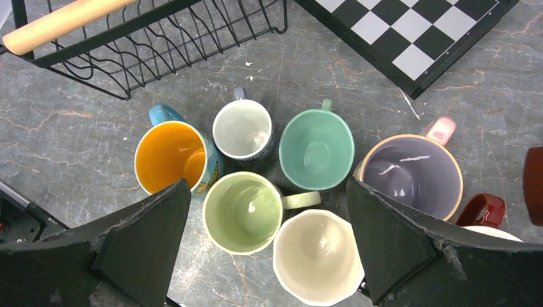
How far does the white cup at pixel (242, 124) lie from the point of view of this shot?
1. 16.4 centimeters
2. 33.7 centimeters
2.
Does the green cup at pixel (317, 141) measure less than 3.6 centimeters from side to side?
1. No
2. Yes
1.
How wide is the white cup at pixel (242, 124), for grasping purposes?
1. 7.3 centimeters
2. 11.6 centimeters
1.
